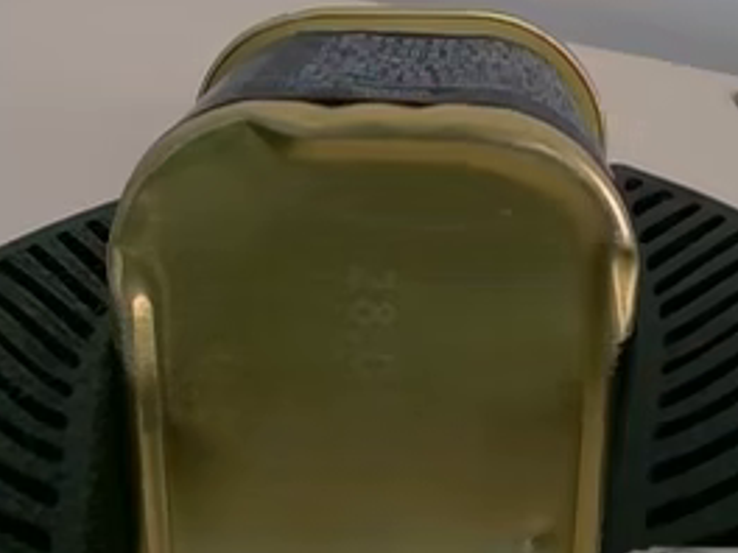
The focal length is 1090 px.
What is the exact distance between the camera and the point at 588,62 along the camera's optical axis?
0.450 m

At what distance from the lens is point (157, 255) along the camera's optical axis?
0.323 feet

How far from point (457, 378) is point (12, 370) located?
1.55 inches

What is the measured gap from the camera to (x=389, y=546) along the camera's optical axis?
0.354ft

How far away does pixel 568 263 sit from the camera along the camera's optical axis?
0.095m

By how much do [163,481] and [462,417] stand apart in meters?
0.029

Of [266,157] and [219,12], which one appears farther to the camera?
[219,12]

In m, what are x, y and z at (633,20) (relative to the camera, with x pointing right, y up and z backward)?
(0.131, 0.127, -0.525)

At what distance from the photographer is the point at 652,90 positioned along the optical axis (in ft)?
1.494

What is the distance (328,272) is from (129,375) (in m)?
0.021

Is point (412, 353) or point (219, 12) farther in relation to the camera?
point (219, 12)

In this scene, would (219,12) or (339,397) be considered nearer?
(339,397)

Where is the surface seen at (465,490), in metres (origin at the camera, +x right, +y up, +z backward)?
(0.009, -0.020, -0.105)

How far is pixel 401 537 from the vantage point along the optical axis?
10.7 cm

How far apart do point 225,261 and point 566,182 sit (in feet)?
0.101

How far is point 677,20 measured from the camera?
1.737 feet

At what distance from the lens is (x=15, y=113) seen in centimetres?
33.0

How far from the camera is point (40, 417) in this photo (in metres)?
0.096

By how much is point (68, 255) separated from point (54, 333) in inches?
0.52

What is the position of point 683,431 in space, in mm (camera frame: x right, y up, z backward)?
(26, -13, -88)
